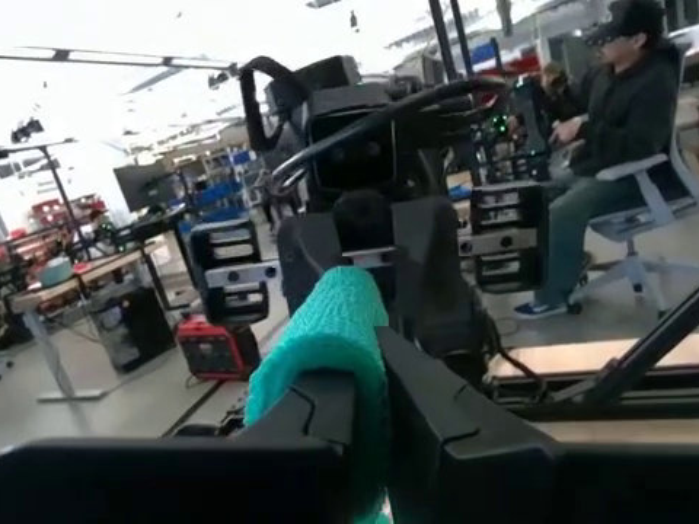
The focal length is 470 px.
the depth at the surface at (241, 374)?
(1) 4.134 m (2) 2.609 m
2
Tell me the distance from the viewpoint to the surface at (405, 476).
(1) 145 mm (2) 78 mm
2
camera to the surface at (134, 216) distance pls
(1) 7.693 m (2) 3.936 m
2
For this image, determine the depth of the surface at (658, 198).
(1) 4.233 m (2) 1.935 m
2
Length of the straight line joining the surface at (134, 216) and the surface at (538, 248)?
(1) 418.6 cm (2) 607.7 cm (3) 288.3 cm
1
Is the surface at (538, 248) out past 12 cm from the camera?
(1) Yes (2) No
1
